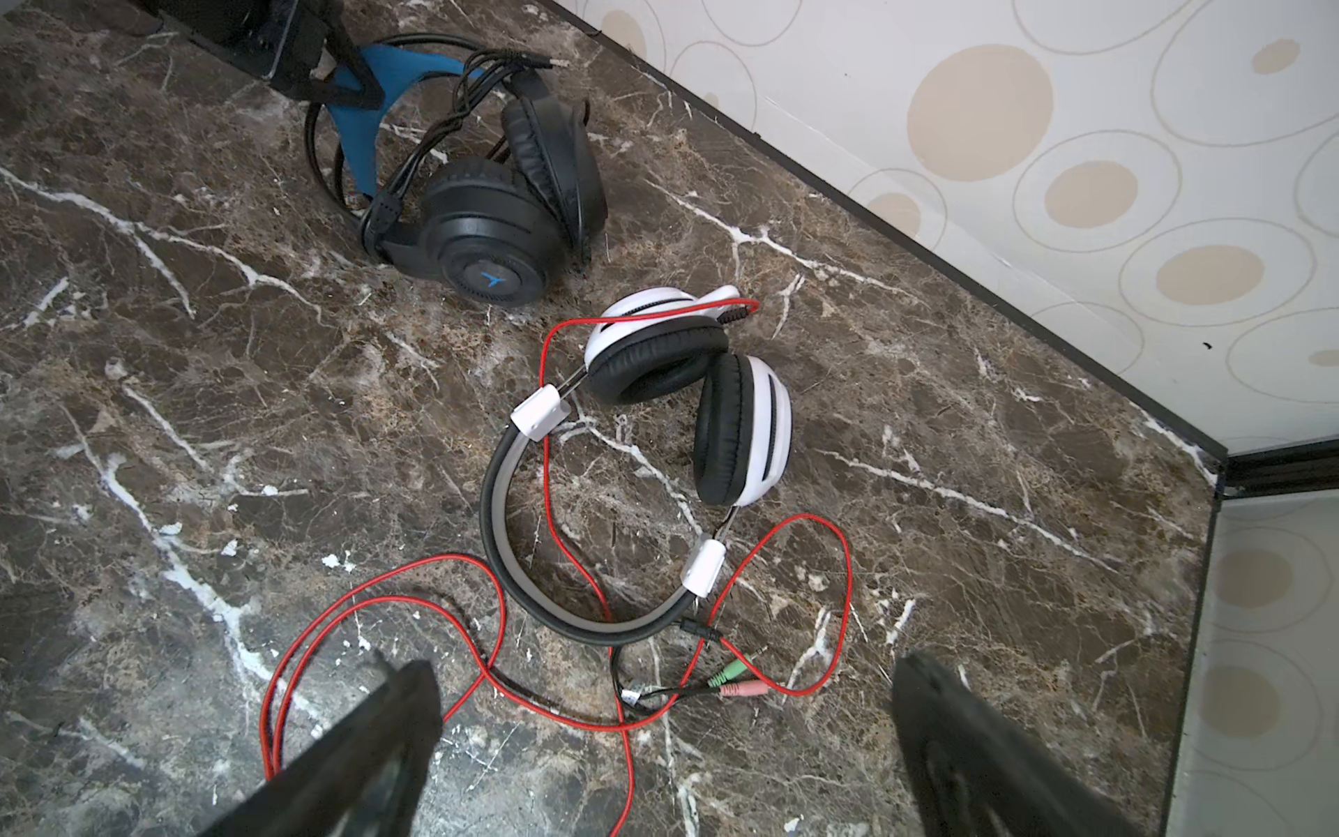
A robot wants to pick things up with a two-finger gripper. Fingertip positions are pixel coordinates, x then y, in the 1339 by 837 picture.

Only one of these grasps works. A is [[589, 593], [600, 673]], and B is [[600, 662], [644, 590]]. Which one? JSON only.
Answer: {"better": "A", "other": "slips"}

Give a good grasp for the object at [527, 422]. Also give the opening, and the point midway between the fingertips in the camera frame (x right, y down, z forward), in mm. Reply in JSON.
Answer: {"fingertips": [[513, 616], [545, 579]], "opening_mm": 30, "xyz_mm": [-95, 118, 320]}

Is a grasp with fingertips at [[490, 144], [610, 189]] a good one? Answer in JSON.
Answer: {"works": true}

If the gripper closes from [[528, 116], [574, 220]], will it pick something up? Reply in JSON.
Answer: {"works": false, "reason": "finger_hits_object"}

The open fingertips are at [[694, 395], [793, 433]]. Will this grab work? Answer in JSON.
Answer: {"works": true}

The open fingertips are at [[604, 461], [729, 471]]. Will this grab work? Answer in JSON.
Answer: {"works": false, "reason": "finger_hits_object"}

